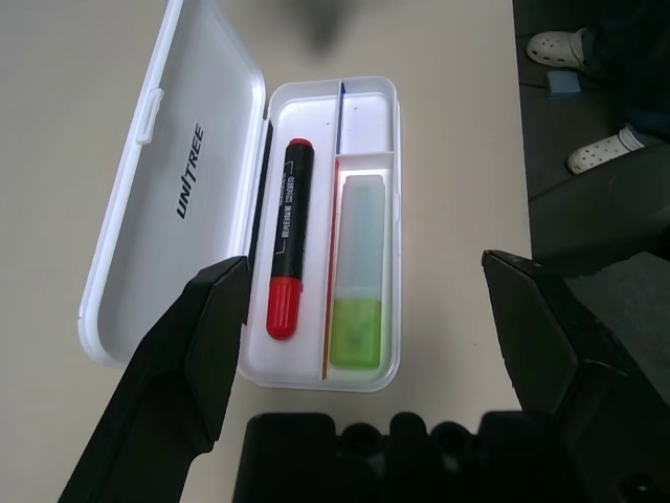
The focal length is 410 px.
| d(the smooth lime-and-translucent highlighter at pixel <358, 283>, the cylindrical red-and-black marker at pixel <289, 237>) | 0.047 m |
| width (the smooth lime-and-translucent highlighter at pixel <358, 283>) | 0.026 m |
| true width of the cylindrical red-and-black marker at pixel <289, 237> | 0.017 m |
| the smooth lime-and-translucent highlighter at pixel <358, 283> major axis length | 0.116 m |
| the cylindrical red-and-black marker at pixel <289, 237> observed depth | 0.236 m |
